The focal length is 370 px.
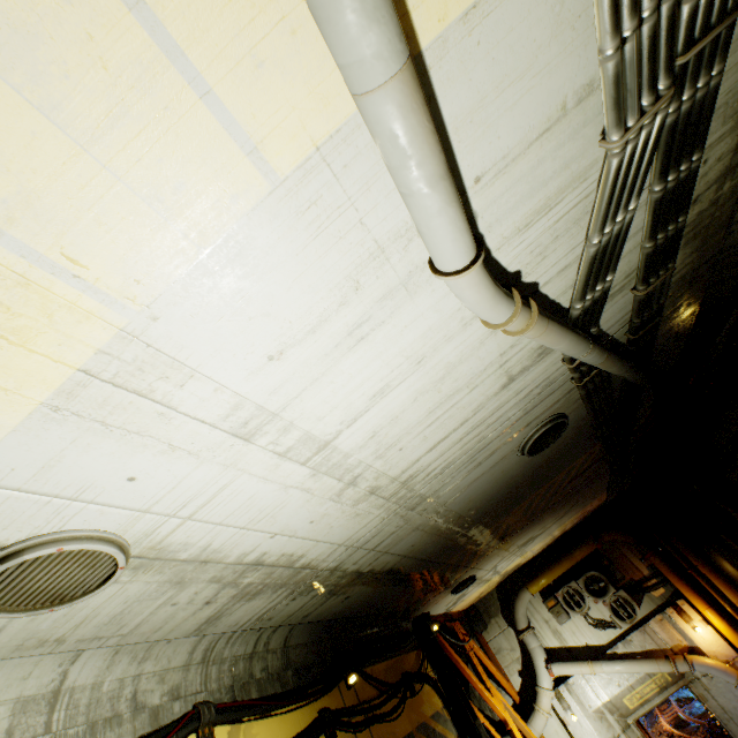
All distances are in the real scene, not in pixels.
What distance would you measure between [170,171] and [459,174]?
4.64 feet

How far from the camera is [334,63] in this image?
4.70 ft

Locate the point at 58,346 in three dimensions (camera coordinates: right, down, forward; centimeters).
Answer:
(-135, -10, 160)

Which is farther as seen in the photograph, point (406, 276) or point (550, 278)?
point (550, 278)

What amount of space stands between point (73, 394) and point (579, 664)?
15.4 m

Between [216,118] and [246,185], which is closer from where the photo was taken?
[216,118]

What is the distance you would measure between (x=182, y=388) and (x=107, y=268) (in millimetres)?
736

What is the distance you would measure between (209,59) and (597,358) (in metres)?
3.96

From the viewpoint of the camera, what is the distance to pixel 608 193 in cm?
246

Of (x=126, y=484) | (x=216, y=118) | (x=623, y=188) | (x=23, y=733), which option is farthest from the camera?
(x=23, y=733)

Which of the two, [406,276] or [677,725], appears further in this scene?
[677,725]

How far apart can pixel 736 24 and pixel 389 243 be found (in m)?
2.55

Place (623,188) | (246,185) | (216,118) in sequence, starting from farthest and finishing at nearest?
(623,188) → (246,185) → (216,118)

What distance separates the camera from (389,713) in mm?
6320

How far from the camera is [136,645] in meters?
3.59

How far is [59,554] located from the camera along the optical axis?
7.50 ft

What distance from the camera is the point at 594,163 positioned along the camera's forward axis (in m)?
2.42

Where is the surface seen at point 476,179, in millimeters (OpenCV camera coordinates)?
(605, -1064, 2070)

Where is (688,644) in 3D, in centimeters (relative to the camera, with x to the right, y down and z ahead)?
(932, 801, 1074)

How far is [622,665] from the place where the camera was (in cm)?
1095

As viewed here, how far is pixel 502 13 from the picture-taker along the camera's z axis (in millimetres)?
1598

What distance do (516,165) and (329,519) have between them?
349 cm

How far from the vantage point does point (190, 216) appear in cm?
153
